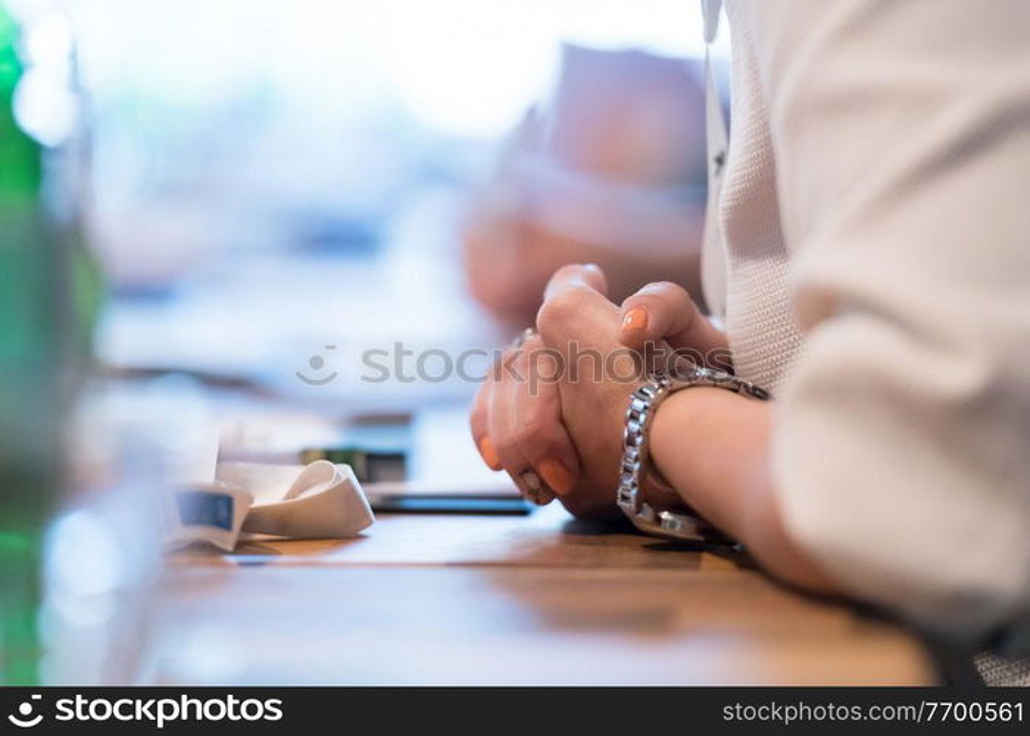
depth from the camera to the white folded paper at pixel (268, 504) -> 0.706 meters
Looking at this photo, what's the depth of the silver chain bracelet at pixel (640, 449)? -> 0.656 meters
